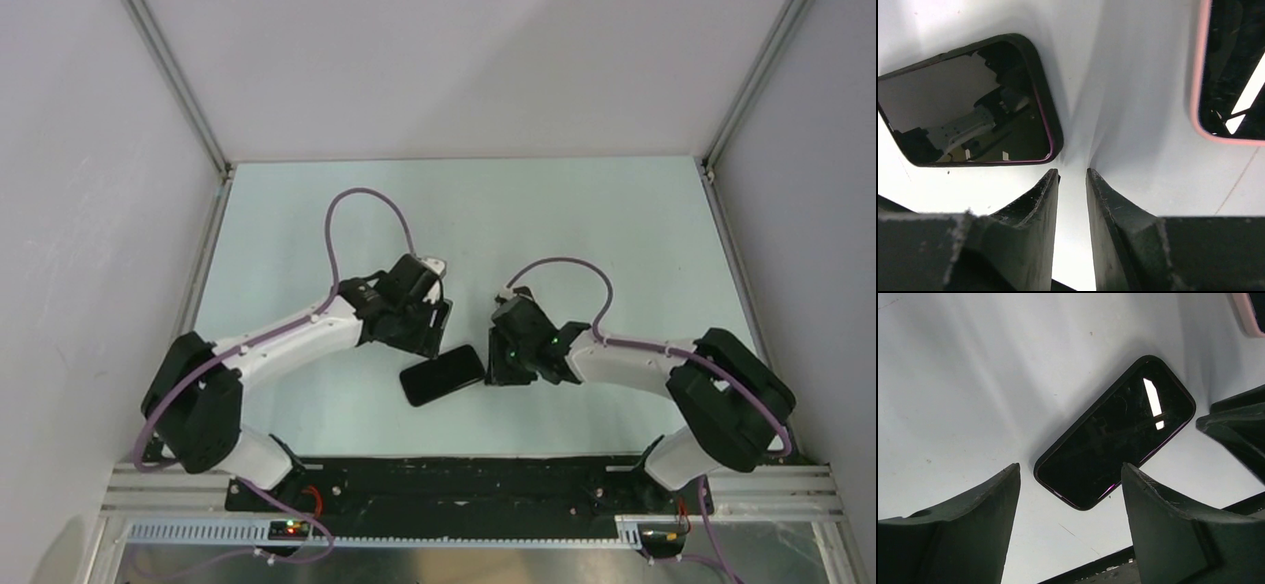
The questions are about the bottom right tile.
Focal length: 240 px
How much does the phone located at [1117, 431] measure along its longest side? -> 151mm
